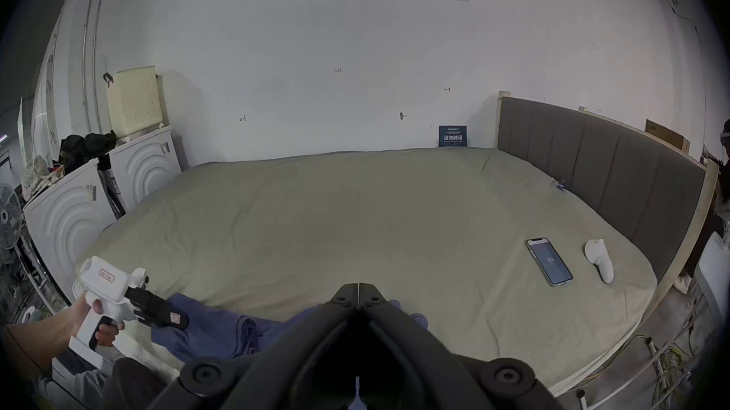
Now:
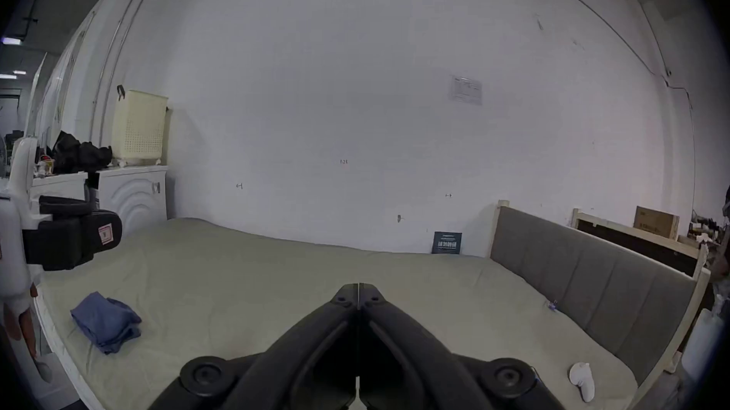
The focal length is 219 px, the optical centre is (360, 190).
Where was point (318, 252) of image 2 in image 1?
[327, 159]
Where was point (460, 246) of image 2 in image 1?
[466, 138]
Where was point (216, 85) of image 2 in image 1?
[198, 36]
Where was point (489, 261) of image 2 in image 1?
[496, 151]
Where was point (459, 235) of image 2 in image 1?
[464, 128]
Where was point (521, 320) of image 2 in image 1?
[529, 197]
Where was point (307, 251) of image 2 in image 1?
[317, 160]
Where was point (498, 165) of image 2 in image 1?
[493, 58]
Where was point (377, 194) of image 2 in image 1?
[375, 96]
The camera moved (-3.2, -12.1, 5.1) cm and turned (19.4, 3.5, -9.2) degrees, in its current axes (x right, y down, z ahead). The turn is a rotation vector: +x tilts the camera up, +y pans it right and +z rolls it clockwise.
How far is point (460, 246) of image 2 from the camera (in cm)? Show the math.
Same point in image 1: (466, 138)
Lens distortion: too large to triangulate
Estimated depth ≈ 121.4 cm
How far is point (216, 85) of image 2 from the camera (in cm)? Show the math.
Same point in image 1: (198, 36)
Lens distortion: too large to triangulate
Estimated depth ≈ 115.4 cm
